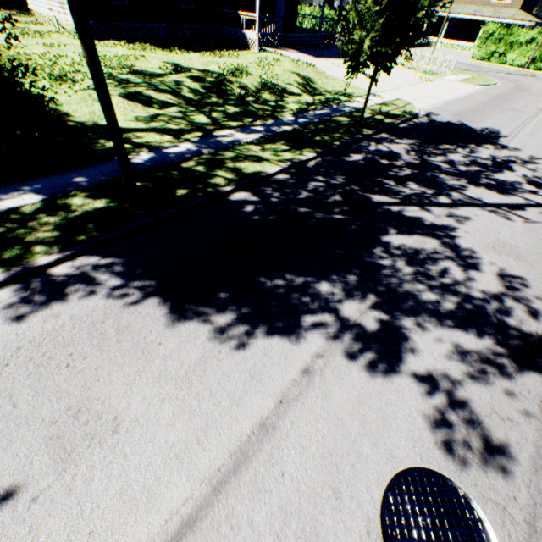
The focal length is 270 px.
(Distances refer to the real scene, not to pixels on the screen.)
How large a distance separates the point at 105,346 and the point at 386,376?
13.1ft

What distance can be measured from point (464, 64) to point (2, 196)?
42.0 metres

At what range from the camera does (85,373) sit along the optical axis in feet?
11.6

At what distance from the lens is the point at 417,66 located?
24.6 m

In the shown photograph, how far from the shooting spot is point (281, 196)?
23.2 ft

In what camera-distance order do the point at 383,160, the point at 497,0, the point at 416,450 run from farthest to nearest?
the point at 497,0 → the point at 383,160 → the point at 416,450

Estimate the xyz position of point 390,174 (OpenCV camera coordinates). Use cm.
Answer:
(379, -307, 857)

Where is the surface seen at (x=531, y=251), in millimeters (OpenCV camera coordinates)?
(5950, -435, 6191)

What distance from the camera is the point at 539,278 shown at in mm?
5562

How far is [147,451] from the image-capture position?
300cm

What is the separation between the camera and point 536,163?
1024cm

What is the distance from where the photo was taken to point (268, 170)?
25.7 ft

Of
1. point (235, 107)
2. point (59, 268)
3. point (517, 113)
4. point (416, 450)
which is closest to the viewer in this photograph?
point (416, 450)

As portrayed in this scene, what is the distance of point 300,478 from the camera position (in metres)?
2.93

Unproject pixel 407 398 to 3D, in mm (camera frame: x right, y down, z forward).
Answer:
(1829, 1705, 3625)

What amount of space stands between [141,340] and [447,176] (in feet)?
32.4

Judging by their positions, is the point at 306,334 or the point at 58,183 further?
the point at 58,183

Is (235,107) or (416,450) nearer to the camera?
(416,450)

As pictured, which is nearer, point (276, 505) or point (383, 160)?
point (276, 505)

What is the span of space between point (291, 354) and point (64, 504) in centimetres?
286

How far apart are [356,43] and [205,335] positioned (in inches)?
414

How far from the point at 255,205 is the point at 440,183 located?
5.96 metres

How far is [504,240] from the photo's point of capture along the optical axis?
6449 millimetres
